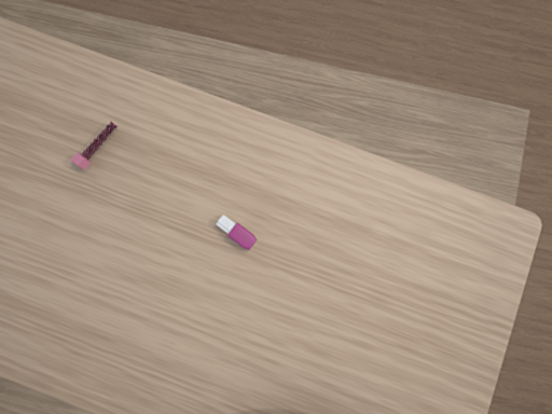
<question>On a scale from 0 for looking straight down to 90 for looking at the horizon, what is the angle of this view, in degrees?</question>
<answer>7</answer>
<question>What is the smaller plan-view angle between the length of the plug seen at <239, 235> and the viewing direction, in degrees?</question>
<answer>57</answer>
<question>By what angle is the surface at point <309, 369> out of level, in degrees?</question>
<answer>0</answer>
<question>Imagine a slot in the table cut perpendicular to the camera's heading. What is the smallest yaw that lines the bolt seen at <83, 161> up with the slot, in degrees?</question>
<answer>52</answer>
